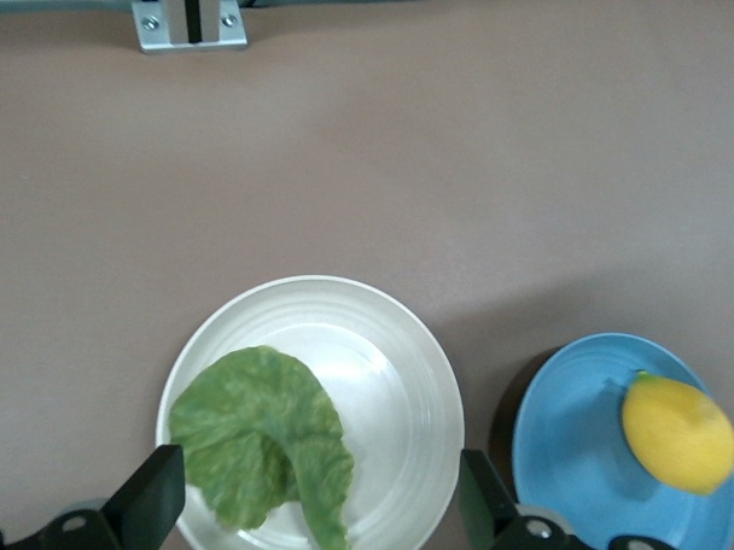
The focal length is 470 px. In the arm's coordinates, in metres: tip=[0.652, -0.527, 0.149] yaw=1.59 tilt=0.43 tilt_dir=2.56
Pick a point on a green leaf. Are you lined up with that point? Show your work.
Green leaf: pixel (255, 422)
Spot straight below the gripper: (282, 450)
Gap right in the picture ≈ -0.017 m
Gap up in the picture ≈ 0.017 m
Picture right, in the arm's axes = (cos(yaw), sin(yaw)) = (cos(1.59), sin(1.59)) = (-0.019, 1.000)
Picture up, in the arm's axes = (-sin(yaw), cos(yaw)) = (-1.000, -0.019)
Move = gap right × picture right + gap up × picture up = -0.017 × (-0.019, 1.000) + 0.017 × (-1.000, -0.019) = (-0.017, -0.017) m
New position = tip + move = (0.652, -0.527) + (-0.017, -0.017) = (0.635, -0.544) m
Distance to move = √((-0.017)² + (-0.017)²) = 0.024 m
Lined up (within 0.02 m)? 0.024 ≥ 0.02, so no
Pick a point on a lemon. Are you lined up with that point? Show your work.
Lemon: pixel (679, 433)
Spot straight below the gripper: (282, 450)
Gap right in the picture ≈ 0.267 m
Gap up in the picture ≈ 0.004 m
Picture right, in the arm's axes = (cos(yaw), sin(yaw)) = (cos(1.59), sin(1.59)) = (-0.019, 1.000)
Picture up, in the arm's axes = (-sin(yaw), cos(yaw)) = (-1.000, -0.019)
Move = gap right × picture right + gap up × picture up = 0.267 × (-0.019, 1.000) + 0.004 × (-1.000, -0.019) = (-0.009, 0.267) m
New position = tip + move = (0.652, -0.527) + (-0.009, 0.267) = (0.643, -0.260) m
Distance to move = √((-0.009)² + 0.267²) = 0.267 m
Lined up (within 0.02 m)? 0.267 ≥ 0.02, so no
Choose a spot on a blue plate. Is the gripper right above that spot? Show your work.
Blue plate: pixel (577, 469)
Spot straight below the gripper: (282, 450)
Gap right in the picture ≈ 0.223 m
Gap up in the picture ≈ -0.022 m
Picture right, in the arm's axes = (cos(yaw), sin(yaw)) = (cos(1.59), sin(1.59)) = (-0.019, 1.000)
Picture up, in the arm's axes = (-sin(yaw), cos(yaw)) = (-1.000, -0.019)
Move = gap right × picture right + gap up × picture up = 0.223 × (-0.019, 1.000) + (-0.022) × (-1.000, -0.019) = (0.018, 0.223) m
New position = tip + move = (0.652, -0.527) + (0.018, 0.223) = (0.670, -0.304) m
Distance to move = √(0.018² + 0.223²) = 0.224 m
Lined up (within 0.02 m)? 0.224 ≥ 0.02, so no
